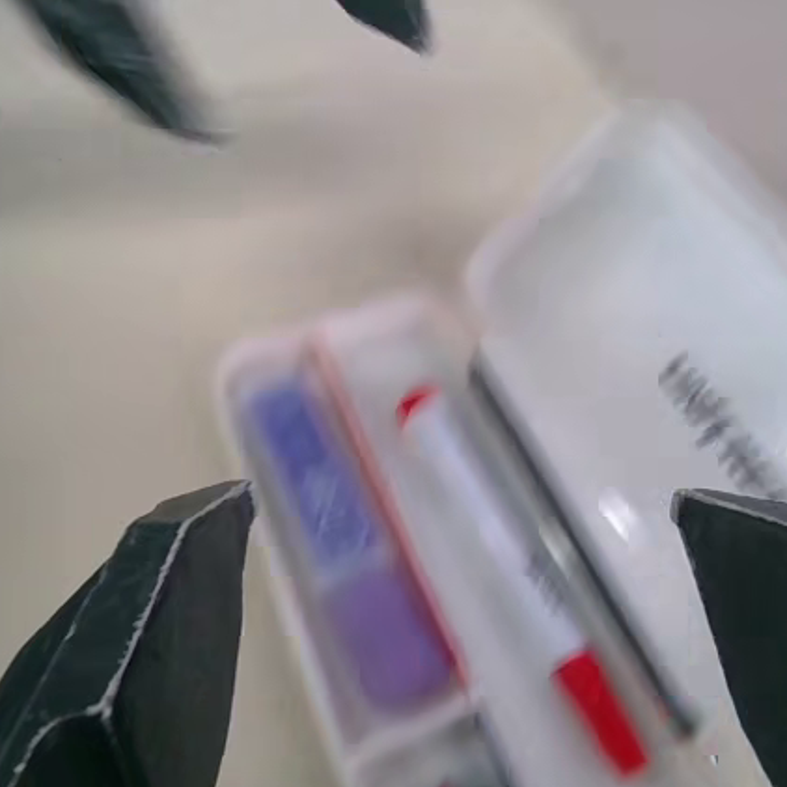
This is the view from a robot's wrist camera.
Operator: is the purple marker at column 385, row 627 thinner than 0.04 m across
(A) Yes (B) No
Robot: A
